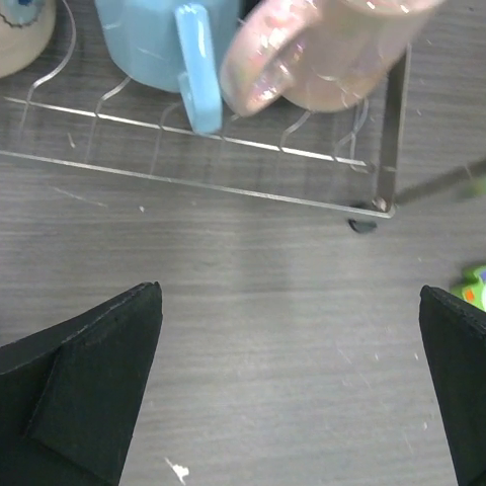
Q1. If objects are stored in an array ordered by image column, with index 0 at the left, which gets the last index: the light blue cup located at column 169, row 35 or the pink mug located at column 316, row 50?
A: the light blue cup B: the pink mug
A1. B

Q2. In the camera's view, would moving the gripper a little to the right bring it sideways nearer to the light blue cup located at column 169, row 35?
A: no B: yes
A2. A

Q3. If the camera rolled a half turn around its lens axis, which side of the image would the pink mug located at column 316, row 50 be on, right or left?
A: left B: right
A3. A

